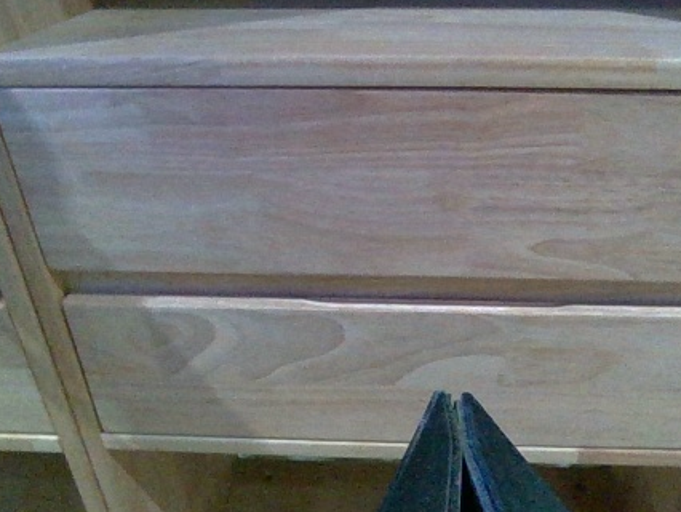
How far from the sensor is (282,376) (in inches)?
20.20

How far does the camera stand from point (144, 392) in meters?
0.54

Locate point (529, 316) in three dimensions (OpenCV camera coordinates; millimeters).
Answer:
(137, 43, 449)

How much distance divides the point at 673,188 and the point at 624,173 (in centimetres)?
3.4

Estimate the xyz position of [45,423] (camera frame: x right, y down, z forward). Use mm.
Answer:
(-258, 147, 577)

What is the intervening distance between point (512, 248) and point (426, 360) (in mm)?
117

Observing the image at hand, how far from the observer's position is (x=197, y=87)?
1.300 feet

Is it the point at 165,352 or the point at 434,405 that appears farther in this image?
the point at 165,352

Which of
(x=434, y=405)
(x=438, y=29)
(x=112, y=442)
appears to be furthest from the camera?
(x=112, y=442)

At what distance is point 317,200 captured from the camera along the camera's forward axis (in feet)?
1.39

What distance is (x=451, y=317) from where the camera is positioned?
460 millimetres

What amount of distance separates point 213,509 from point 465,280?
0.65 meters

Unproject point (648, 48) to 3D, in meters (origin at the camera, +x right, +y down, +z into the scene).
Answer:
(0.188, -0.127, 0.375)

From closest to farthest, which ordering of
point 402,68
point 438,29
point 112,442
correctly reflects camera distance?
1. point 402,68
2. point 438,29
3. point 112,442

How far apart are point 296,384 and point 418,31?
11.18 inches

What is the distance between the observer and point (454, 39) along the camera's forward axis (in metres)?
0.41

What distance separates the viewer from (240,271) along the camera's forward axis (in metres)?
0.46

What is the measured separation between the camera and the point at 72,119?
1.369 ft

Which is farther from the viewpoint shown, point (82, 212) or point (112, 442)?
point (112, 442)

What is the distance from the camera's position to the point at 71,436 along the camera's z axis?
1.892 feet

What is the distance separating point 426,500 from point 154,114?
37.6 cm

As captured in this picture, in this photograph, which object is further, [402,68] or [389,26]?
[389,26]

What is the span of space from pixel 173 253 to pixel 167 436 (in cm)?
19.5
